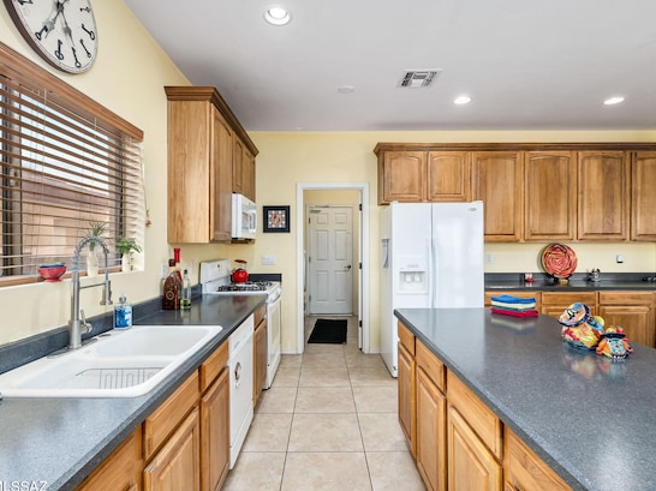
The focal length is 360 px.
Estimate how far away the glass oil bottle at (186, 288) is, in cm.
248.4
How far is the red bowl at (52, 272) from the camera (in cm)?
143.3
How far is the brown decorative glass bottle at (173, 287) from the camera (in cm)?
241.2
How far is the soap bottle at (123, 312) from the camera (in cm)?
182.3
